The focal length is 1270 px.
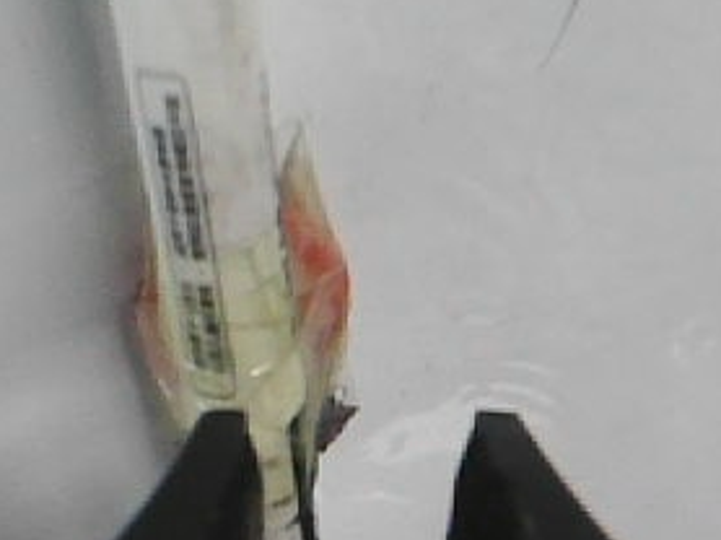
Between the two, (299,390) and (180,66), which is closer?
(180,66)

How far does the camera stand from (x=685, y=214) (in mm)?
203

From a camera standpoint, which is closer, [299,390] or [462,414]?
[299,390]

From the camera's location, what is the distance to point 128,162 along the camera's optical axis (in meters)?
0.167

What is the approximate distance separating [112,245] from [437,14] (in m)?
0.054

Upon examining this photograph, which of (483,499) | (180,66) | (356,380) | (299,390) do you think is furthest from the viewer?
(356,380)

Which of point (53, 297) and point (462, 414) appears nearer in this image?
point (53, 297)

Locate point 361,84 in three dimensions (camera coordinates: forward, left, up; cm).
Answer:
(17.2, 0.0, 2.5)

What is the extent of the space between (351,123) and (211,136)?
0.107ft

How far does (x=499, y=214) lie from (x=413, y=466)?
0.152 ft

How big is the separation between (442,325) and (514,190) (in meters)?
0.024

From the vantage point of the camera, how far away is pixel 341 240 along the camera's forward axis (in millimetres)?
184

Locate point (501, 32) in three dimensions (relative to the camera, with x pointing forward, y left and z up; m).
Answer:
(0.175, -0.020, 0.033)

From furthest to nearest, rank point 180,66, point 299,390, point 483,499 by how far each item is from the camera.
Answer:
point 299,390, point 180,66, point 483,499

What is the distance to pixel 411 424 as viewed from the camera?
207 mm

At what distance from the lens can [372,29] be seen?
16.8 centimetres

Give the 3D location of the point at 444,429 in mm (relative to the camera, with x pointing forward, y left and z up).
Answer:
(210, -14, -25)

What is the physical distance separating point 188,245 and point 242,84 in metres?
0.020

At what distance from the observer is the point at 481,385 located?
208 mm

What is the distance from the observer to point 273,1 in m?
0.162

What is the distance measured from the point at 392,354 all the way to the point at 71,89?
0.220ft

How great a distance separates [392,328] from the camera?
0.196 metres

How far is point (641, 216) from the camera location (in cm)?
20.1
